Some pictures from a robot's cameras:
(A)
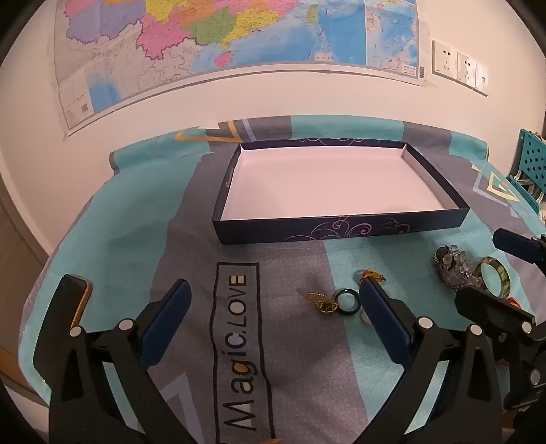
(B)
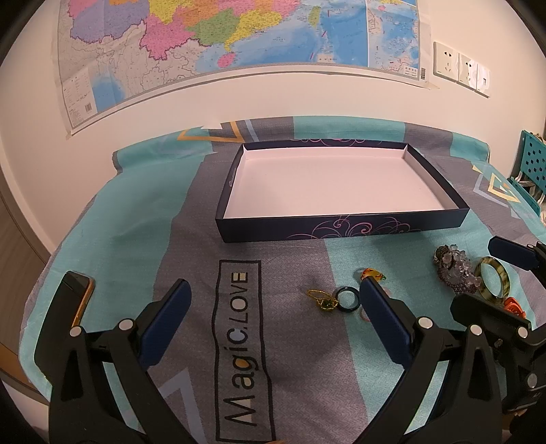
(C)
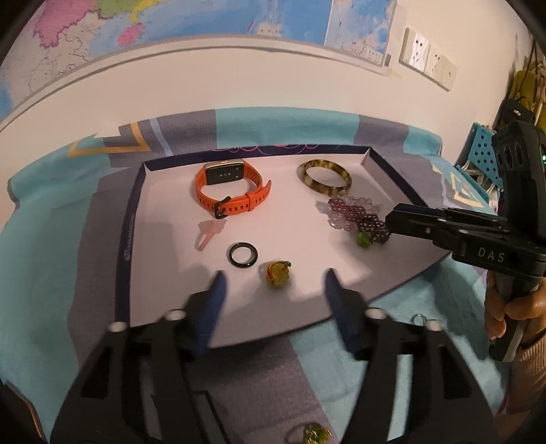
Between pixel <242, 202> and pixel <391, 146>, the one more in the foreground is pixel <242, 202>.
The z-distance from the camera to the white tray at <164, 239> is 16.0 centimeters.
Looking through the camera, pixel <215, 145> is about 28.4 centimeters away.
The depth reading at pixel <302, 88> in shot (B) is 34.7 centimeters.
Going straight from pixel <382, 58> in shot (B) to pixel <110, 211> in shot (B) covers 58.1 centimeters.
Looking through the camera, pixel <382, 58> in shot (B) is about 28.7 centimeters away.
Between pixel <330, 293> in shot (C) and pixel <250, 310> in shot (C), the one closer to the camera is pixel <330, 293> in shot (C).
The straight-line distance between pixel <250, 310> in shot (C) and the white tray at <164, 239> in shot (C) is 9.3 centimeters.
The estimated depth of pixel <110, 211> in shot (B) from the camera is 26.6 centimeters.
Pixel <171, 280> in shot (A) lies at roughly 17.4 centimeters from the camera.
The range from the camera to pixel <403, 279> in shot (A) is 15.8 centimeters.
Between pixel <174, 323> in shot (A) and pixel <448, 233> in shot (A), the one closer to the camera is pixel <174, 323> in shot (A).
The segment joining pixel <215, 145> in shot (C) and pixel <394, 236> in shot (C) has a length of 26.3 centimeters.
